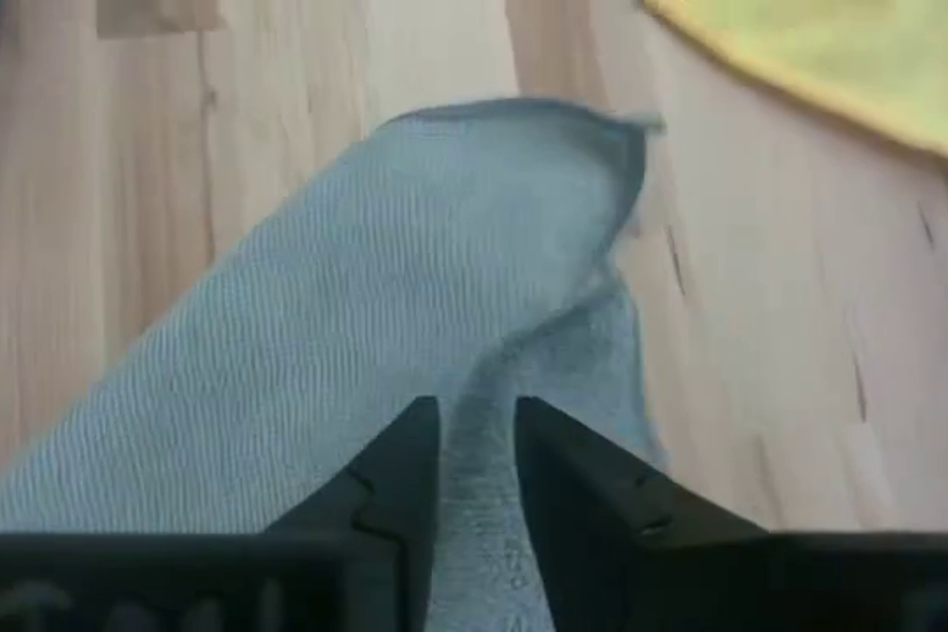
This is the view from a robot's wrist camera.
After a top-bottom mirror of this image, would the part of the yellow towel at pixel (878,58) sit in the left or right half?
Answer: Right.
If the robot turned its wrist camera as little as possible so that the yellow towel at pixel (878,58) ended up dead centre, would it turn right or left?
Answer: Right.
